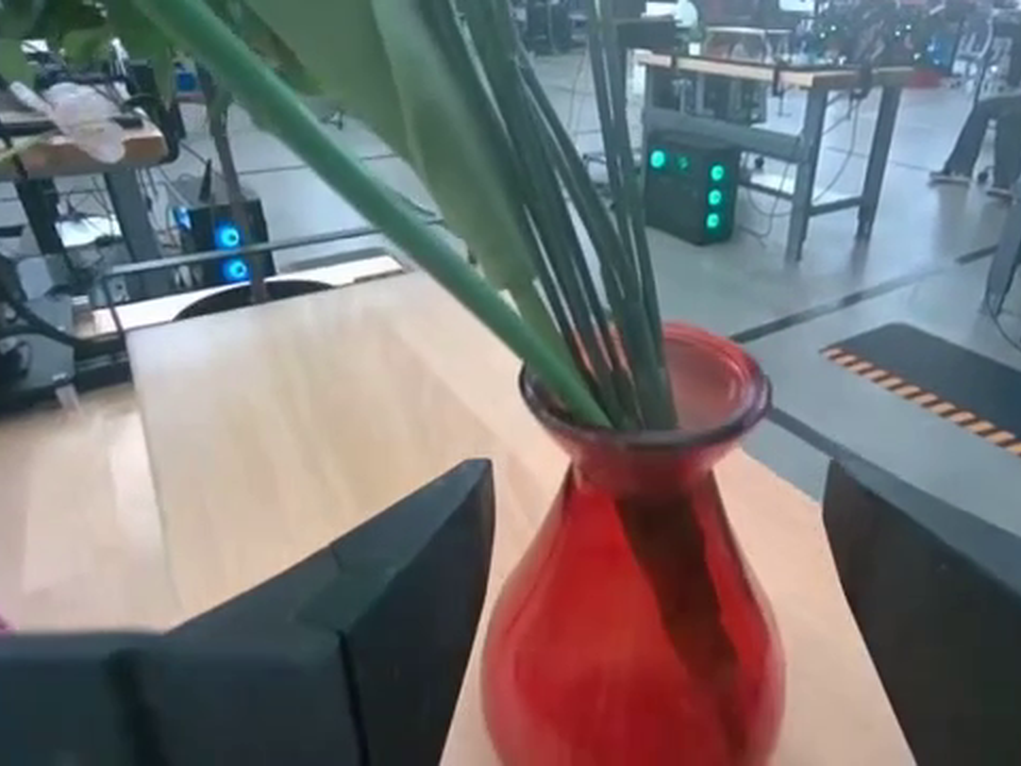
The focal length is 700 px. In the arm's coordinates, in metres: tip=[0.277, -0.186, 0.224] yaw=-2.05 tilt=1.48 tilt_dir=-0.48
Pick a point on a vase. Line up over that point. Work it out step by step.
Vase: pixel (632, 647)
Spot straight below the gripper: (669, 497)
Gap right in the picture ~ -0.006 m
Gap up in the picture ~ -0.006 m
Picture right, in the arm's axes = (cos(yaw), sin(yaw)) = (cos(-2.05), sin(-2.05)) = (-0.461, -0.887)
Picture up, in the arm's axes = (-sin(yaw), cos(yaw)) = (0.887, -0.461)
Move = gap right * picture right + gap up * picture up = -0.006 * (-0.461, -0.887) + (-0.006) * (0.887, -0.461) = (-0.003, 0.008) m
New position = tip + move = (0.277, -0.186) + (-0.003, 0.008) = (0.274, -0.178) m
Distance to move = sqrt((-0.003)**2 + 0.008**2) = 0.009 m
Lined up before the move (within 0.02 m)? 0.009 < 0.02, so yes
